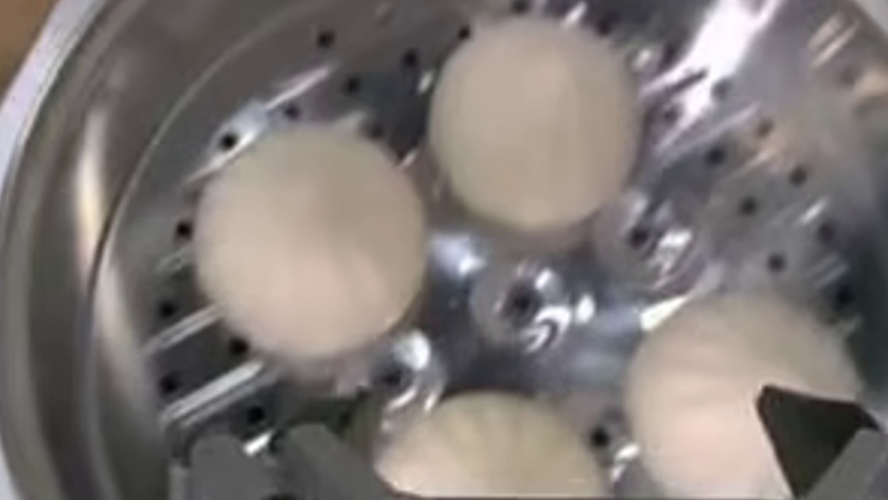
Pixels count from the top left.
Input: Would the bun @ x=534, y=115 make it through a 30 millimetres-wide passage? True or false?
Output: False
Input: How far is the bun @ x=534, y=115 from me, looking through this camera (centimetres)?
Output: Looks like 32 centimetres.
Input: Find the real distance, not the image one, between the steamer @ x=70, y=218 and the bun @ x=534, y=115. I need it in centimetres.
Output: I'd say 15 centimetres.
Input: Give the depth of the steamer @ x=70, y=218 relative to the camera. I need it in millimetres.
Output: 297 millimetres from the camera.
